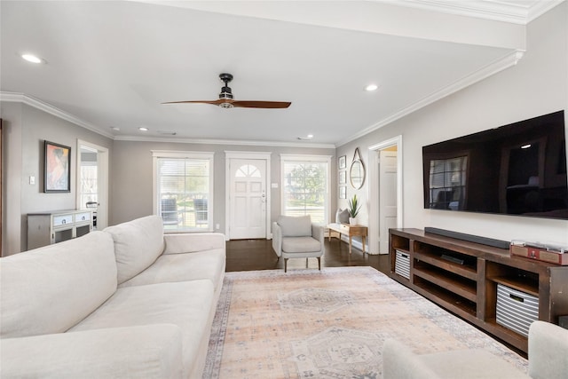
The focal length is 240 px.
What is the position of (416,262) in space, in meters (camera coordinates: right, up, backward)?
(1.58, -0.87, -2.91)

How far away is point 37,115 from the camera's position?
137 inches

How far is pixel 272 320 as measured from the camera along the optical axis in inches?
86.7

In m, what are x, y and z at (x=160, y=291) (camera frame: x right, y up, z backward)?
(-0.85, -0.70, -1.68)

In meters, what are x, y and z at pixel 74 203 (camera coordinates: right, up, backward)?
(-3.63, -0.25, -4.23)

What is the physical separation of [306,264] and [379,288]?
1.20 m

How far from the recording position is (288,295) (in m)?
2.74

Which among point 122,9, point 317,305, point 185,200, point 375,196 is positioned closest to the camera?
point 122,9

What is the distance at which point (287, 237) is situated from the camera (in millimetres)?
3865

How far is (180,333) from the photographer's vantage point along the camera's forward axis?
3.27 feet

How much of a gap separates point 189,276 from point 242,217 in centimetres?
391

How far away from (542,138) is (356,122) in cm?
267

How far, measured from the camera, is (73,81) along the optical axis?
9.11 ft

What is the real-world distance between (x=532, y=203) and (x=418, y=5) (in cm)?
180

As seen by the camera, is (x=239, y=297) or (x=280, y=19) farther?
(x=239, y=297)

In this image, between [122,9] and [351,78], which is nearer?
[122,9]

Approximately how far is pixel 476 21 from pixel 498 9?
6.5 inches

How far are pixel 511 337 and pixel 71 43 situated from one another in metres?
4.20

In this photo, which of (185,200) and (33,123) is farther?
(185,200)

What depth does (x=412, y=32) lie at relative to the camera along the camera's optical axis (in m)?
1.86

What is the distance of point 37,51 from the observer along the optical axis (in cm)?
219

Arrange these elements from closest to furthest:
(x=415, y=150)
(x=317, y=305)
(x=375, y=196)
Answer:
(x=317, y=305) → (x=415, y=150) → (x=375, y=196)

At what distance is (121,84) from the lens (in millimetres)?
2832
